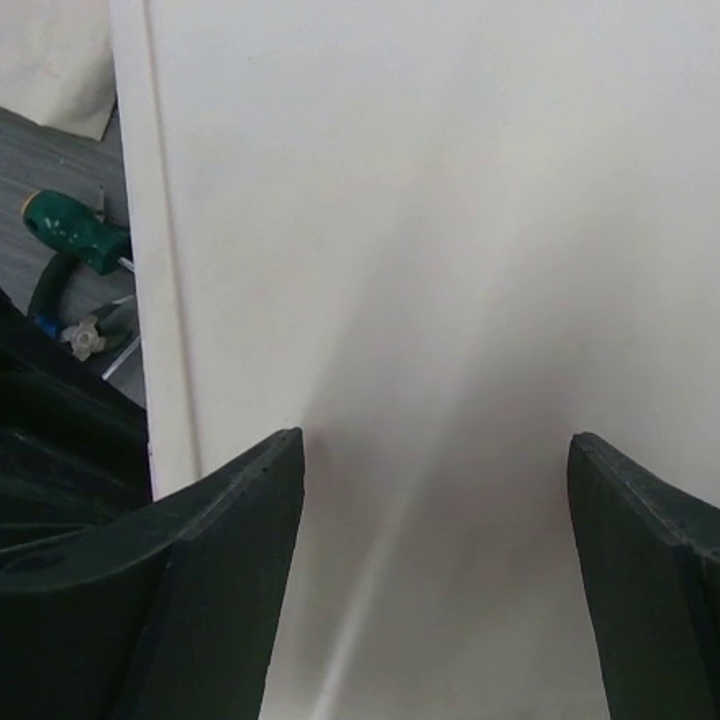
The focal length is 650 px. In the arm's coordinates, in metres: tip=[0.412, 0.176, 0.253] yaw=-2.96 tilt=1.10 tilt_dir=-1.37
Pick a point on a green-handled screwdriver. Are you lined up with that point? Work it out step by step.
Green-handled screwdriver: at (66, 228)
Going straight down, the gripper lands at: (433, 447)
Error right in the image ≈ -0.233 m
Error up in the image ≈ 0.155 m
Image right, in the arm's axes = (cos(yaw), sin(yaw)) = (cos(-2.96), sin(-2.96)) = (-0.984, -0.181)
Image up, in the arm's axes = (-sin(yaw), cos(yaw)) = (0.181, -0.984)
Move = error right · image right + error up · image up = -0.233 · (-0.984, -0.181) + 0.155 · (0.181, -0.984) = (0.257, -0.110) m
New position = tip + move = (0.412, 0.176) + (0.257, -0.110) = (0.669, 0.066) m
Distance to move = √(0.257² + (-0.110)²) = 0.280 m
Lined up (within 0.02 m)? 0.280 ≥ 0.02, so no
